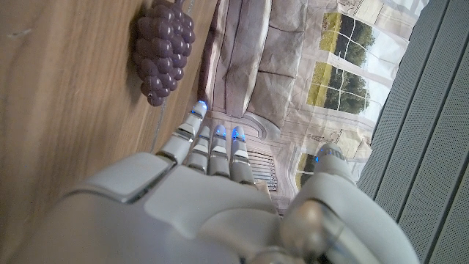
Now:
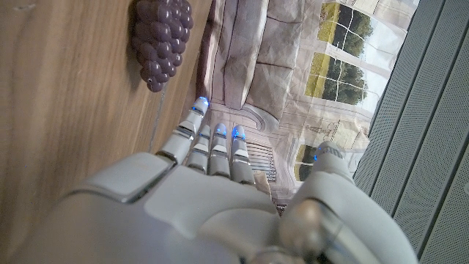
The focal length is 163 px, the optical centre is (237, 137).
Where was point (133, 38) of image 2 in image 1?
[133, 54]
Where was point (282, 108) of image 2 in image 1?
[284, 117]
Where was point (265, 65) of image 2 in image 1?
[267, 74]
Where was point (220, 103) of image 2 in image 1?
[221, 111]
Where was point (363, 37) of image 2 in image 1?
[365, 47]
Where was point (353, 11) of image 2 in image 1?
[355, 21]
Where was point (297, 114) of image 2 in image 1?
[299, 122]
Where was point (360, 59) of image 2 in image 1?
[362, 68]
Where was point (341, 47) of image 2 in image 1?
[343, 56]
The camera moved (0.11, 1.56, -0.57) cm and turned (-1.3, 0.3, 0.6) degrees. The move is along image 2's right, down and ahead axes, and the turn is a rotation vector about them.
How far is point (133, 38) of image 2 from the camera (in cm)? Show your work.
Match in image 1: (133, 54)
Lens distortion: small, but non-square pixels can throw off triangulation
Depth by eye ≈ 19.6 cm
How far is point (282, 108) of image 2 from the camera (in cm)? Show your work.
Match in image 1: (284, 117)
Lens distortion: small
Corrected for the turn = (284, 117) rotated by (1.3, -0.3, -0.6) degrees = (283, 113)
Parallax in y = 113 − 108 = 5 px, too small to triangulate
Depth by eye ≈ 66.6 cm
